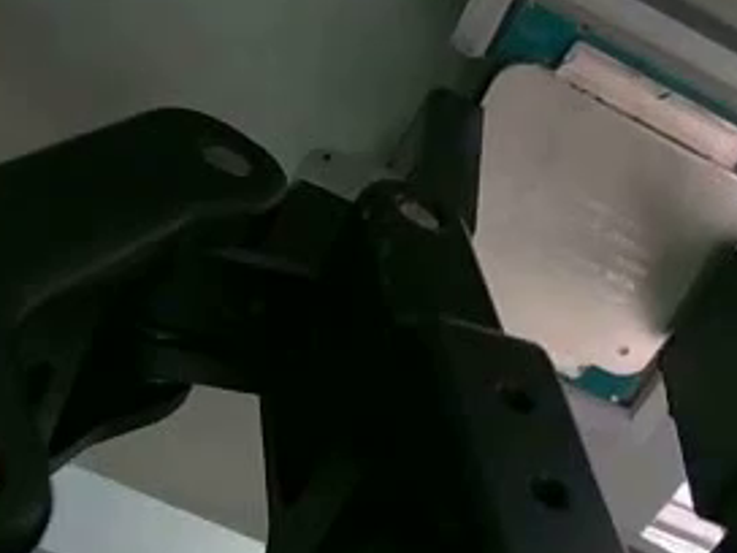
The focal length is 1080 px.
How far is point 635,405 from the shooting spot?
17.0 centimetres

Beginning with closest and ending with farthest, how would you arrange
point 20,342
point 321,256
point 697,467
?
point 20,342 → point 321,256 → point 697,467

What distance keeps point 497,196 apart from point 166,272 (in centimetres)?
6.3

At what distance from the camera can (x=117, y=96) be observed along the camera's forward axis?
0.174 metres

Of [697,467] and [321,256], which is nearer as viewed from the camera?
[321,256]

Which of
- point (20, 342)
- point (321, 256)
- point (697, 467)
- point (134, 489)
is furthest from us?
point (134, 489)

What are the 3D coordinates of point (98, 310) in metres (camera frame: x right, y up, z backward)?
(-0.023, -0.003, -0.098)

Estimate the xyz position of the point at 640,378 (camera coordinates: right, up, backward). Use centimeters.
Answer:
(4.4, -1.6, -16.8)

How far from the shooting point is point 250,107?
0.559ft

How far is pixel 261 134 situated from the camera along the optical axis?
0.172 meters

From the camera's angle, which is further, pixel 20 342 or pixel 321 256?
pixel 321 256

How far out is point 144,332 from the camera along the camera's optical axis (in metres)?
0.105

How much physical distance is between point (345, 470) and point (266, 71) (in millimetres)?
87

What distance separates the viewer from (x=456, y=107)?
142 mm

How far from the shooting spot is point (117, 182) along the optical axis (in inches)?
3.98

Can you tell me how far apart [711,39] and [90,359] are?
89 millimetres

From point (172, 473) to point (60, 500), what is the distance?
0.031 meters

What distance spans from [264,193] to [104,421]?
0.027 metres

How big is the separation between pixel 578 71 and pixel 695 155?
2.0cm

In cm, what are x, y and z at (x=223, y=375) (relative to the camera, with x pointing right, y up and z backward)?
(-1.4, -1.0, -11.0)

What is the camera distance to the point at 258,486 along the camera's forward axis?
213mm

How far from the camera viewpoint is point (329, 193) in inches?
4.72

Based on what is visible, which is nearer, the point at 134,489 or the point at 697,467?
the point at 697,467
